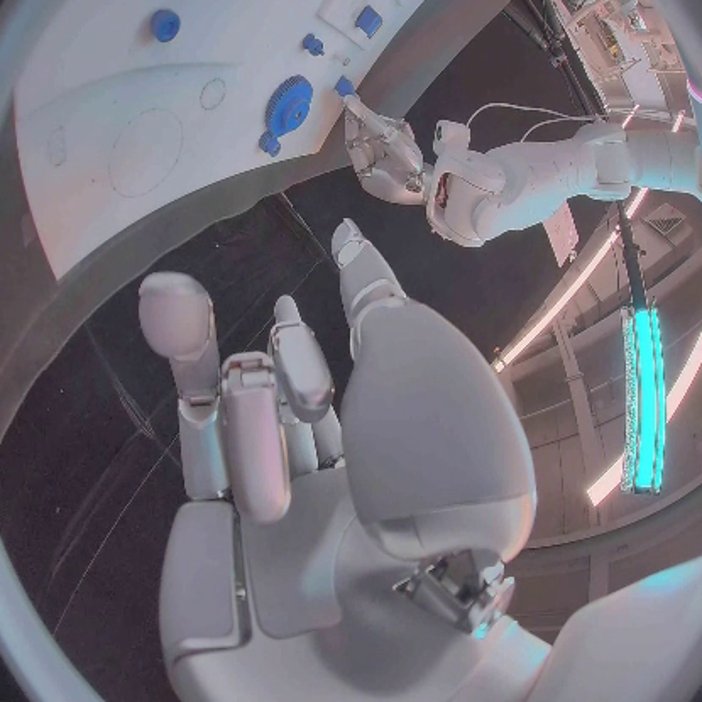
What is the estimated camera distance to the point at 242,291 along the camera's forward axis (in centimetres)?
74.1

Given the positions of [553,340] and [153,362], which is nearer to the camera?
[153,362]

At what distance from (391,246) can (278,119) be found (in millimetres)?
837

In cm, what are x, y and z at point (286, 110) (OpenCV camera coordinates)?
(-7.0, -20.0, 18.1)

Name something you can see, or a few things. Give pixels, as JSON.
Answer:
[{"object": "board", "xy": [127, 78]}]

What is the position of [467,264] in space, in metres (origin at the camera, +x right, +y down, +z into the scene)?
(0.549, -0.320, 0.956)

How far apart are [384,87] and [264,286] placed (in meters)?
0.645

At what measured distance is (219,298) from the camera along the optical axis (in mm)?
691

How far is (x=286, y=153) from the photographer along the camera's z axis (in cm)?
28.0

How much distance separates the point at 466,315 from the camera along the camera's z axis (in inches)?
40.55

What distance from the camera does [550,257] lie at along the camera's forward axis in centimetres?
88.9

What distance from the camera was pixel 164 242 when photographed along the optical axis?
19.5 cm

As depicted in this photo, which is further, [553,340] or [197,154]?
[553,340]

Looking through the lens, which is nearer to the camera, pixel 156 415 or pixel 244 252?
pixel 156 415

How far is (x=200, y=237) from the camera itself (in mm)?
665

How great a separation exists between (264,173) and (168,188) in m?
0.162

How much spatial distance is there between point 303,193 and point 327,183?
0.115m

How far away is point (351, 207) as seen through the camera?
923mm
